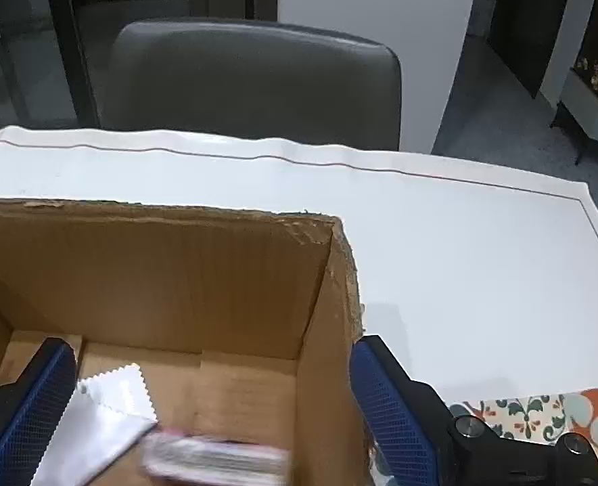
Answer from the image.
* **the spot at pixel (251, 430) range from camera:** 25.4 centimeters.
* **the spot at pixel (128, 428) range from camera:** 24.0 centimeters.
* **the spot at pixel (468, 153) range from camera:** 181.3 centimeters.
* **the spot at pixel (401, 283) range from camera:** 35.8 centimeters.
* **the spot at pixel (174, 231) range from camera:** 18.5 centimeters.
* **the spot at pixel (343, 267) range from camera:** 17.2 centimeters.
